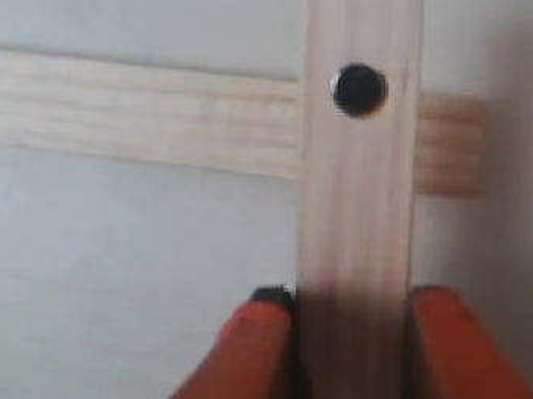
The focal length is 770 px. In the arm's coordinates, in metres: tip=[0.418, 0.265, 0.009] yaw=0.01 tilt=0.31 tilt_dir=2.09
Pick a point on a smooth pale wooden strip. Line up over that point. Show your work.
Smooth pale wooden strip: pixel (365, 13)
Going straight down, the gripper lands at: (354, 345)
Offset right in the picture: about 0.001 m
Offset up in the picture: about 0.050 m
Picture right, in the arm's axes = (cos(yaw), sin(yaw)) = (cos(0.01), sin(0.01)) = (1.000, 0.010)
Picture up, in the arm's axes = (-sin(yaw), cos(yaw)) = (-0.010, 1.000)
Move = offset right * picture right + offset up * picture up = 0.001 * (1.000, 0.010) + 0.050 * (-0.010, 1.000) = (0.001, 0.050) m
Goal = tip + move = (0.418, 0.265) + (0.001, 0.050) = (0.419, 0.315) m
Distance to move = sqrt(0.001^2 + 0.050^2) = 0.050 m
Lined up before moving (within 0.02 m)? 0.050 >= 0.02, so no
